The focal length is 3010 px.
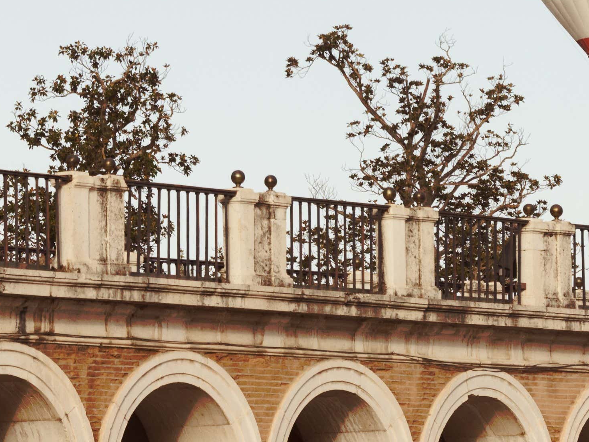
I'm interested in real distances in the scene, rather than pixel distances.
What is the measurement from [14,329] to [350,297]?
392 centimetres

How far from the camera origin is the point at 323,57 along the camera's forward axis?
46074 mm

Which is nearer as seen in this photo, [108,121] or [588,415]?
[588,415]

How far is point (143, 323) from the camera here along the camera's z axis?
90.5 ft

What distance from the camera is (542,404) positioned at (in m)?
31.4

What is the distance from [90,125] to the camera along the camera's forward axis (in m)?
44.2

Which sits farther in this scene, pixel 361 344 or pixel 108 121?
pixel 108 121

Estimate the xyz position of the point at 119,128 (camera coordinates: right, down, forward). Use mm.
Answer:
(-2575, -1355, 44315)

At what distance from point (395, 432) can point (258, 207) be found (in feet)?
9.61

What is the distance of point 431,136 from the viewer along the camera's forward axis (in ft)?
151

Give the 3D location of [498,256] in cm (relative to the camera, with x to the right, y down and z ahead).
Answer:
(210, 37, 3109)

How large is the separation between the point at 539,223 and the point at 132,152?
45.0ft

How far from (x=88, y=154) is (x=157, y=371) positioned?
1649 centimetres

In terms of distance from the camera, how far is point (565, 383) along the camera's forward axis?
31692 mm

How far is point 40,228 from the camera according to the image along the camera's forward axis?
26.9 meters

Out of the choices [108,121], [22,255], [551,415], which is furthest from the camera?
[108,121]

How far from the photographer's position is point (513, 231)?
31.3 m

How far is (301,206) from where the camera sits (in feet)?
96.4

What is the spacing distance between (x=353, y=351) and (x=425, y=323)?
86cm

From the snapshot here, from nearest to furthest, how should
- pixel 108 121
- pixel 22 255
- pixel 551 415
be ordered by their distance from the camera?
pixel 22 255, pixel 551 415, pixel 108 121

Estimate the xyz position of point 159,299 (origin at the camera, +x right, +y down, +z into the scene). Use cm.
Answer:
(-123, 71, 2736)

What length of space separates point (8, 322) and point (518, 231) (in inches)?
270

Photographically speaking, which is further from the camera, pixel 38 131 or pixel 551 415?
pixel 38 131
